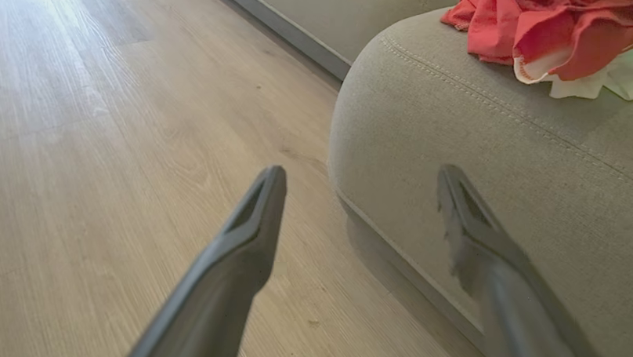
In the real scene, the clothing near [555, 9] and the surface at [137, 74] are separated by 918 mm, point to point.
In the real scene, the surface at [555, 27] and the surface at [196, 81] are separated by 830 mm, point to point.
In the real scene, the surface at [37, 31] and the surface at [77, 96] are separated by 377 mm, point to point.
In the real scene, the surface at [95, 311] and the surface at [44, 354] are separated by 64 mm, point to point.
The surface at [555, 27] appears at a camera distance of 265 mm.
